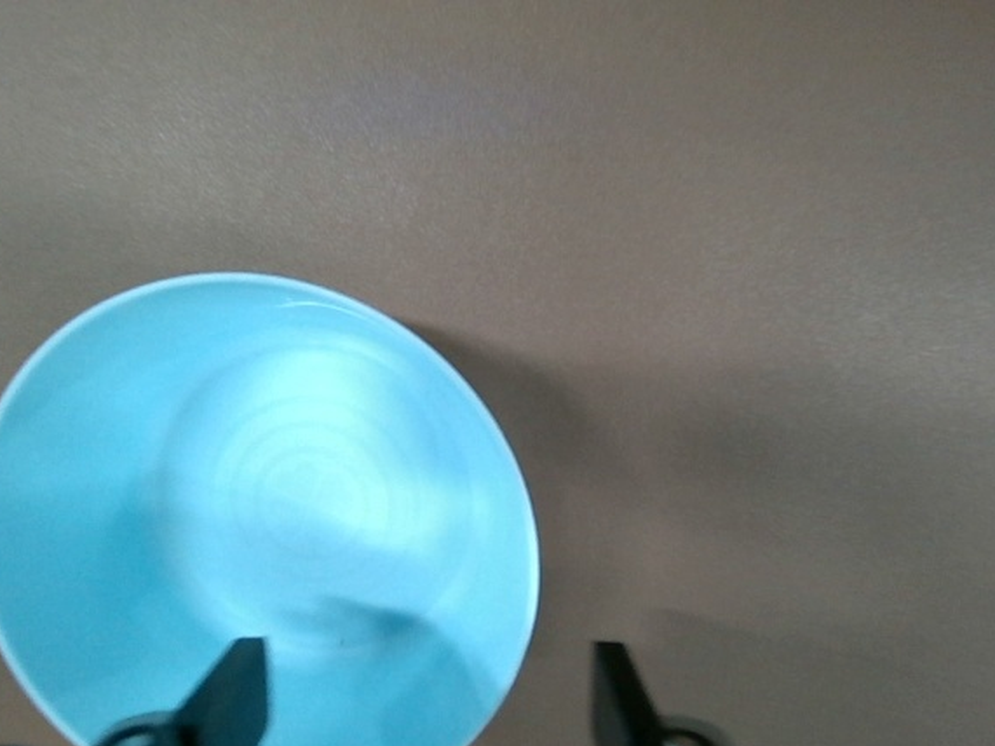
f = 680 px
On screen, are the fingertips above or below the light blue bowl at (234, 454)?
below
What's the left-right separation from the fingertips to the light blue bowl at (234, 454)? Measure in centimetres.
left 5.2 centimetres
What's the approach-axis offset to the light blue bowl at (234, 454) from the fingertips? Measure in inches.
0.6 inches
